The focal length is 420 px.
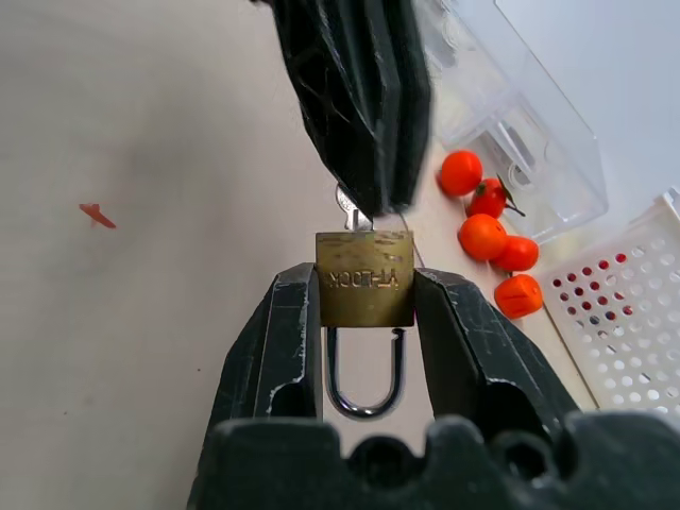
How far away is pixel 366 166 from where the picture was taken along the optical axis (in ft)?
0.305

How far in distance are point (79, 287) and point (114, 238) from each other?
1.01 inches

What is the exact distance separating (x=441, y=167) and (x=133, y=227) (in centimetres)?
30.6

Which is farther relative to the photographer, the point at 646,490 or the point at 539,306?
the point at 539,306

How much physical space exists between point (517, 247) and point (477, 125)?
12.8 cm

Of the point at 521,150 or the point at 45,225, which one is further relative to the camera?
the point at 521,150

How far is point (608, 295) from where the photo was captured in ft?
1.227

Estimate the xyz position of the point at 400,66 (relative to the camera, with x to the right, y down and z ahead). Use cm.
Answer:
(1.4, -4.2, 9.4)

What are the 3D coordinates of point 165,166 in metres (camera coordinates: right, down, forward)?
(-0.083, -0.042, 0.201)

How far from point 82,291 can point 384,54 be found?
0.132 metres

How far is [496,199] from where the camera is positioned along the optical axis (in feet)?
1.239

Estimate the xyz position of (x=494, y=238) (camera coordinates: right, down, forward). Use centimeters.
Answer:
(13.4, -1.3, 35.4)

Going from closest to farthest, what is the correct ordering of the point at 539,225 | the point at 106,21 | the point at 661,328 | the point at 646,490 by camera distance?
the point at 646,490
the point at 106,21
the point at 661,328
the point at 539,225

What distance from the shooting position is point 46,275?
0.145 m

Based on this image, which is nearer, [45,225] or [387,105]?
[387,105]

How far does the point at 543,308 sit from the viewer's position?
0.411 metres

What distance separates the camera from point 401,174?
9.6cm

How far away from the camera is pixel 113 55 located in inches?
8.34

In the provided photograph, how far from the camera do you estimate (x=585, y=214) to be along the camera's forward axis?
415 mm

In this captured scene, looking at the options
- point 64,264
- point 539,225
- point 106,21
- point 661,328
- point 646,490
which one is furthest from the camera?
point 539,225

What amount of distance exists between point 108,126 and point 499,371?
0.648 feet

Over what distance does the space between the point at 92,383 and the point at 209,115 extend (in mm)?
157

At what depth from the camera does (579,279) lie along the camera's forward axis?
389 millimetres
